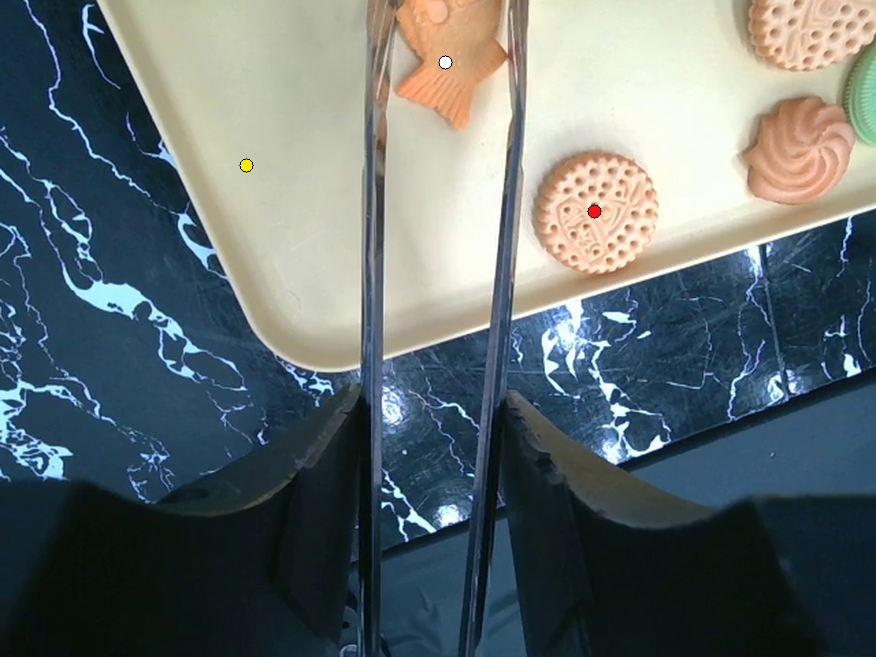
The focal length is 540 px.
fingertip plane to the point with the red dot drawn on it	3.6 inches.
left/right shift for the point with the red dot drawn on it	2.5 inches right.
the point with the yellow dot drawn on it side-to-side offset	2.9 inches left.
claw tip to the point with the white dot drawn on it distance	4.9 inches.
